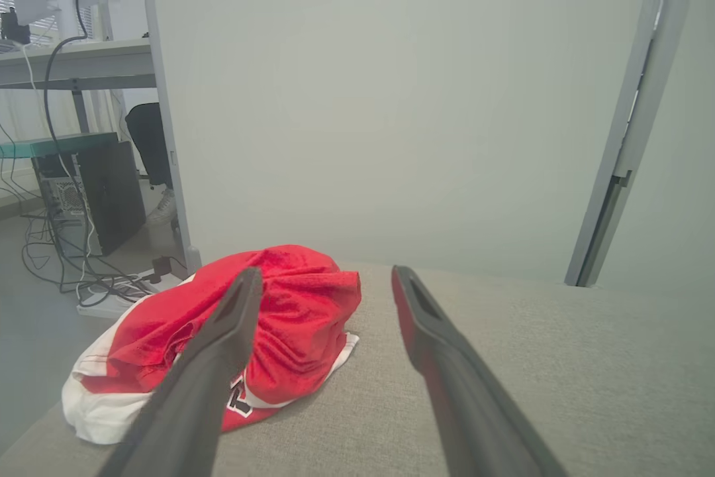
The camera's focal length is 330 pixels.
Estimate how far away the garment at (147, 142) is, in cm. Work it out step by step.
Physical span ≈ 31.7 cm
Opposite edges: (141, 104), (155, 185)
Span in the image = √((155 − 141)² + (185 − 104)²) = 82 px
Depth = focal length × physical span ÷ span in the image = 330 × 31.7 ÷ 82 = 127.6 cm
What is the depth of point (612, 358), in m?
0.301
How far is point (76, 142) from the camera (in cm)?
119.8
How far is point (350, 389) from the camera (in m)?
0.276
